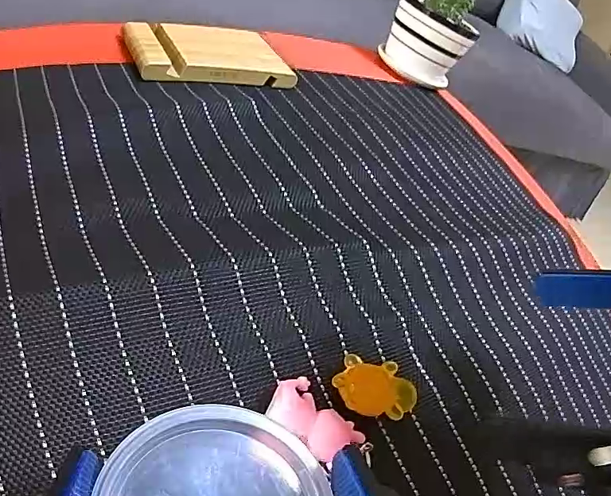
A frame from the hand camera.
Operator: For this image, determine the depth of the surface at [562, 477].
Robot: 0.119 metres.
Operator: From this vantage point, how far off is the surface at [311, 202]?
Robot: 0.296 metres.
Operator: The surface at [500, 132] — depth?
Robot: 1.038 metres.
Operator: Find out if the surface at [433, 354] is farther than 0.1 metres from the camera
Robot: Yes.
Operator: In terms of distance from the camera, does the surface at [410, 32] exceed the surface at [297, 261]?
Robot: Yes.
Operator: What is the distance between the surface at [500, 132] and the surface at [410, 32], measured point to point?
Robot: 0.646 metres.
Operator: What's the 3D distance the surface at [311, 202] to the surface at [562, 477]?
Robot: 0.212 metres.
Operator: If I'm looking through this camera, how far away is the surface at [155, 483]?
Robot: 0.099 metres.
